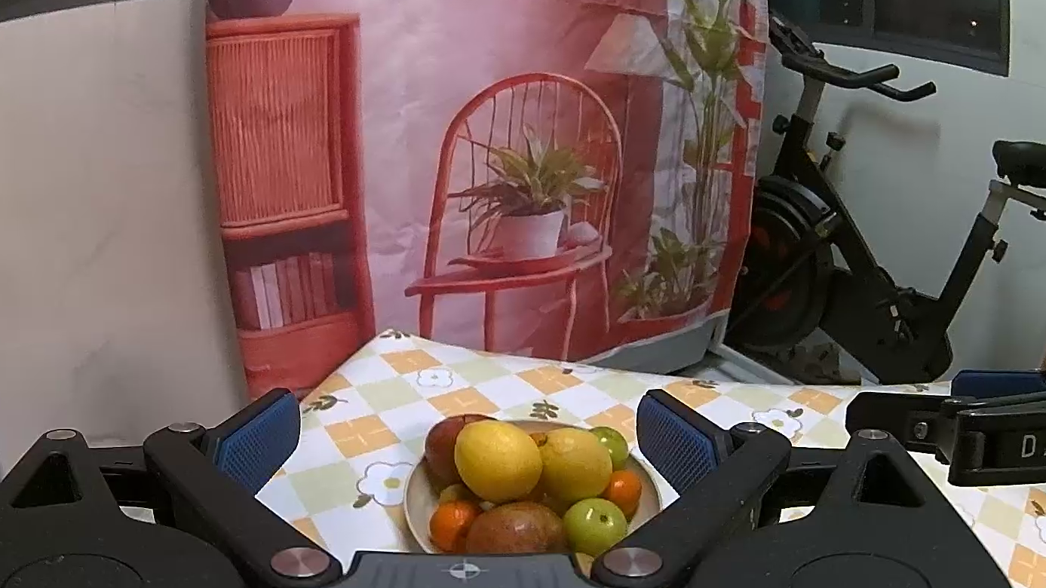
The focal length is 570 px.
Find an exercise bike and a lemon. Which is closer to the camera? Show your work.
Exercise bike: at (793, 289), depth: about 135.6 cm
Lemon: at (496, 456), depth: about 35.9 cm
Compare the depths: 35.9 < 135.6
Answer: lemon
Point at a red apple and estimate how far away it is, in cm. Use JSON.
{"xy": [441, 439], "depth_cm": 41.7}
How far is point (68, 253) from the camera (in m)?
0.876
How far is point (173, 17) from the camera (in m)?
0.852
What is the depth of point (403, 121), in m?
0.832
